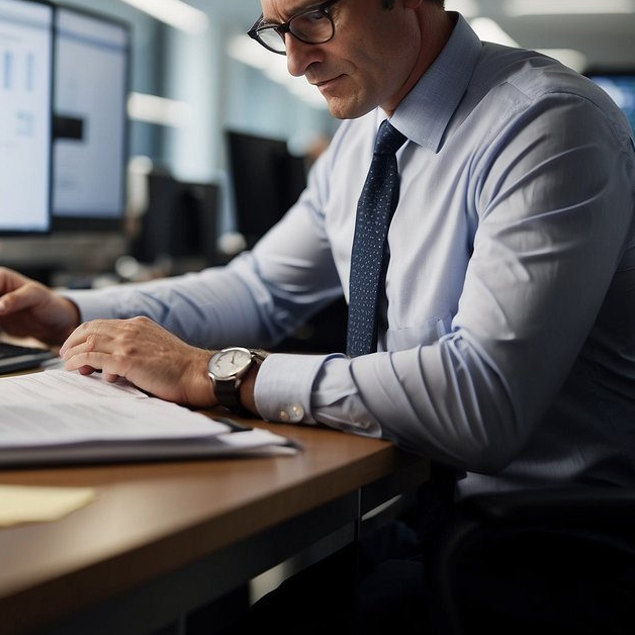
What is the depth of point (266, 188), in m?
2.654
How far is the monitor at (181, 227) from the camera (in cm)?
329.9
